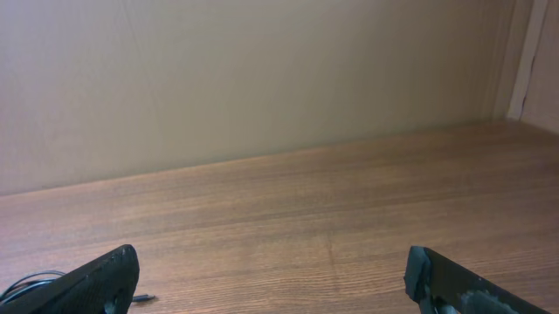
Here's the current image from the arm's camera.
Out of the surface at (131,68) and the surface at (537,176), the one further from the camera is the surface at (131,68).
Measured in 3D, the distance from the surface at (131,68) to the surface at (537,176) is 0.725 m.
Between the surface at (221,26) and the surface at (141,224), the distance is 0.385 m.
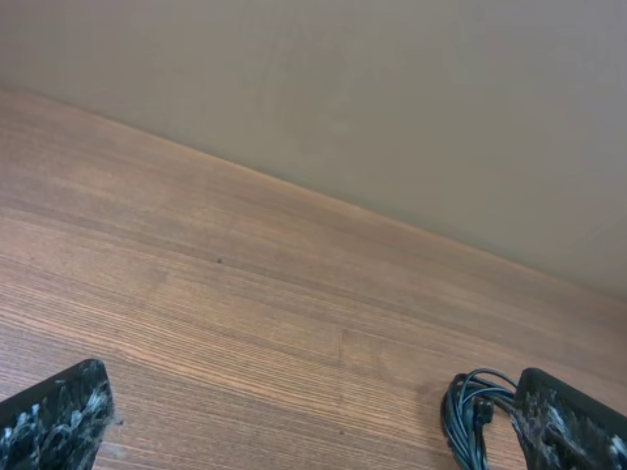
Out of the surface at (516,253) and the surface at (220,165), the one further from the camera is the surface at (516,253).
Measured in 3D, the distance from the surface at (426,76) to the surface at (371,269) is 0.268 m.
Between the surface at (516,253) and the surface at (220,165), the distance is 0.483 m.
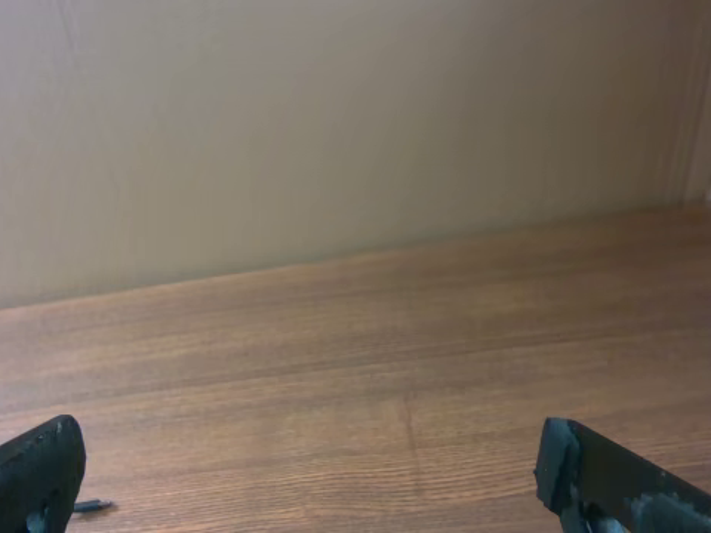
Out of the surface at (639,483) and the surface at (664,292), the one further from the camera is the surface at (664,292).
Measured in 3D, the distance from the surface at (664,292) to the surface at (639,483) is 0.476 m.
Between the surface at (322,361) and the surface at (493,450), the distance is 0.166 m.
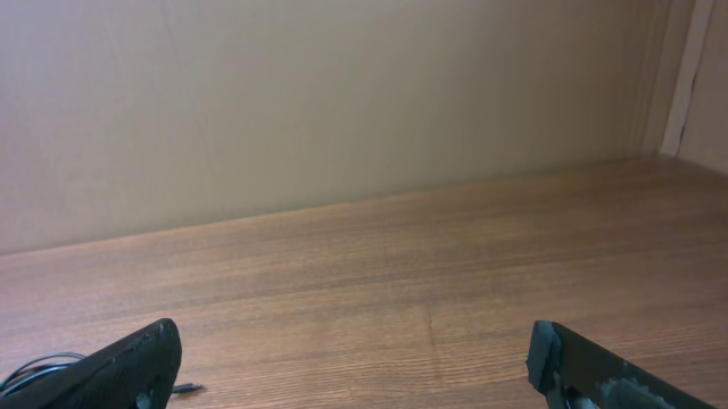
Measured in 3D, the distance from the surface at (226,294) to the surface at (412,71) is 0.415 m.
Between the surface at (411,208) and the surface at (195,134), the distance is 0.365 m.
